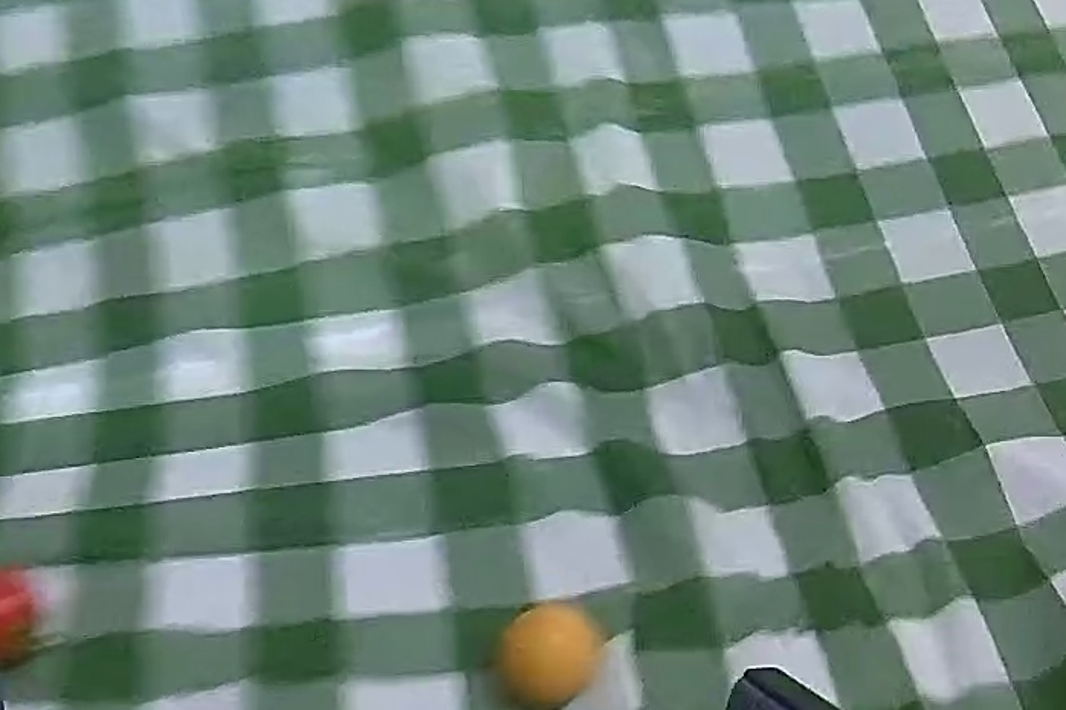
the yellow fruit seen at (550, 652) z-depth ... 30 centimeters.
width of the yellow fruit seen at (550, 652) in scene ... 3 centimeters.
